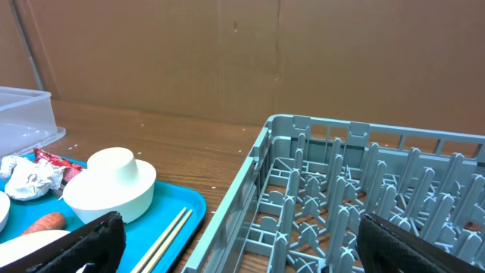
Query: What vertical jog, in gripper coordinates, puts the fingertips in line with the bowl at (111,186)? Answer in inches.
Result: 4.9 in down
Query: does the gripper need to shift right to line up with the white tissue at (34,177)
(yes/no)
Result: No
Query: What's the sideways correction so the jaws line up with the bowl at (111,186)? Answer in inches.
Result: 6.7 in left
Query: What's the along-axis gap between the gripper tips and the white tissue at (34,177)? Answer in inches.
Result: 9.3 in
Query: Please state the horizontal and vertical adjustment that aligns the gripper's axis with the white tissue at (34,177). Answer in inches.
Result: 12.4 in left, 5.5 in down
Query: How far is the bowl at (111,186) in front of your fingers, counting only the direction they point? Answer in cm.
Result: 19.1 cm
